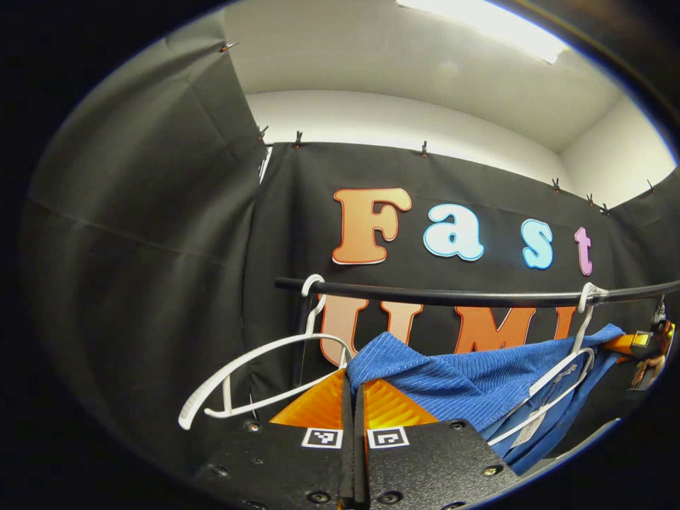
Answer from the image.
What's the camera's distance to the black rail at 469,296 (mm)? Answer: 201 millimeters
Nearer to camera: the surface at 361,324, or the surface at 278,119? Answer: the surface at 361,324
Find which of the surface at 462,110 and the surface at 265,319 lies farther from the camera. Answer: the surface at 462,110
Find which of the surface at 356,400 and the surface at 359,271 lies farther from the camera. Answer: the surface at 359,271
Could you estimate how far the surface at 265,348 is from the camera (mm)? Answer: 209 millimeters
